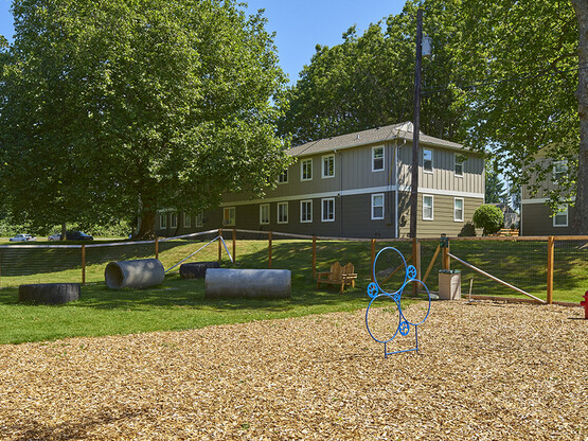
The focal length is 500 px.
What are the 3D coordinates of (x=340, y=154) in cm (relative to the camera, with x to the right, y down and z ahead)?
(298, -423, 3202)

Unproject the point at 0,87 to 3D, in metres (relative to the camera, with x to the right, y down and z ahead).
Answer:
(-15.28, -6.93, 26.42)

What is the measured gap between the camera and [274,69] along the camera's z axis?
33368 mm

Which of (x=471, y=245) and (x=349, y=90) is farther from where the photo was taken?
(x=349, y=90)

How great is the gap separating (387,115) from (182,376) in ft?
150

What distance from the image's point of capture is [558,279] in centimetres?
1661

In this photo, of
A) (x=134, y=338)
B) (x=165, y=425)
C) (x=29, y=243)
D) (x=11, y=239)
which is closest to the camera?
(x=165, y=425)

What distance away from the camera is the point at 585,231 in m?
18.5

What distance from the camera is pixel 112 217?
93.1ft

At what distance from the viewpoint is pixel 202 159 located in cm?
2741

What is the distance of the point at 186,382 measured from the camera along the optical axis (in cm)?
602

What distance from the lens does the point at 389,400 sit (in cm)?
531

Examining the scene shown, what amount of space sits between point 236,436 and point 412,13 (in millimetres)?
49710

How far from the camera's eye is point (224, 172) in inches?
1091

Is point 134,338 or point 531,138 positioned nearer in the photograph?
point 134,338

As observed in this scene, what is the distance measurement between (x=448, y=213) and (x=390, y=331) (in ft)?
80.1

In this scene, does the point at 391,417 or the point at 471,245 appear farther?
the point at 471,245

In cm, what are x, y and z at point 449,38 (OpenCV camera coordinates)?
(1341, -1564, 4304)

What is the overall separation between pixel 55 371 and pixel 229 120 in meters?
24.3

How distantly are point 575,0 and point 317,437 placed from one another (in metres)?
21.0

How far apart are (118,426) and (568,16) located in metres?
25.3

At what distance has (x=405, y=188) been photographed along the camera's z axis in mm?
29119

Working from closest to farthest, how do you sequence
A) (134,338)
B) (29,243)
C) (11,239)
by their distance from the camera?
(134,338), (29,243), (11,239)
